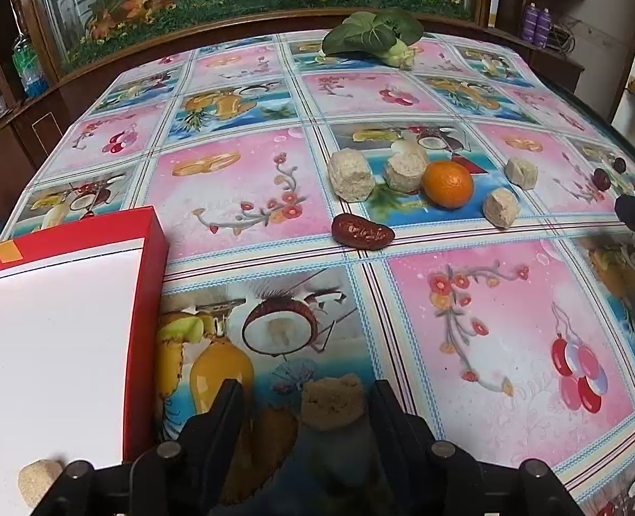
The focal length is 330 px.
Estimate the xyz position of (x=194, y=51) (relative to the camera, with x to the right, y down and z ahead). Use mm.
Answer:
(-203, -364, 450)

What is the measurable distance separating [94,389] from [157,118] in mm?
291

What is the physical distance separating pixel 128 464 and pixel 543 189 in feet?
0.981

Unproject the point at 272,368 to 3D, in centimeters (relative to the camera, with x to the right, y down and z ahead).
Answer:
(-1.9, 4.5, 12.9)

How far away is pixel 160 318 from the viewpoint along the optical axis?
145 millimetres

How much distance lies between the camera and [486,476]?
0.063 m

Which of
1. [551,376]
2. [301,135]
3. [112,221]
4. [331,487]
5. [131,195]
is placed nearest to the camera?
[331,487]

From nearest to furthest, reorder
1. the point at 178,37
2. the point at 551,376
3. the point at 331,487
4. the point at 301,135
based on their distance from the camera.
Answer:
the point at 331,487
the point at 551,376
the point at 301,135
the point at 178,37

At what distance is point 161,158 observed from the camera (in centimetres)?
24.2

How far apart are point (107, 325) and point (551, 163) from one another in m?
0.364

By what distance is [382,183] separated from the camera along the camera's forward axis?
20.7cm

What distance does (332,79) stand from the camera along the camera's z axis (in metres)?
0.343

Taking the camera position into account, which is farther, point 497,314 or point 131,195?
point 131,195

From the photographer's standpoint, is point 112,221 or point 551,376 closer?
point 551,376

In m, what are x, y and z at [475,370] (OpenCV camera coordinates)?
(0.070, 0.047, 0.124)

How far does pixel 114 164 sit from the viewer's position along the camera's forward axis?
246 mm

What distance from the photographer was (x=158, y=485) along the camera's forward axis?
0.054 meters

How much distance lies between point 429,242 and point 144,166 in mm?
225

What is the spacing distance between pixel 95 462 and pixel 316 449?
0.095 m

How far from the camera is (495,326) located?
138 millimetres

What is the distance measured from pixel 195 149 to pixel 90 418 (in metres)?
0.212

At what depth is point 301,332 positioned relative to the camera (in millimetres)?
139

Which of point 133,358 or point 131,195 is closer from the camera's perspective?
point 133,358
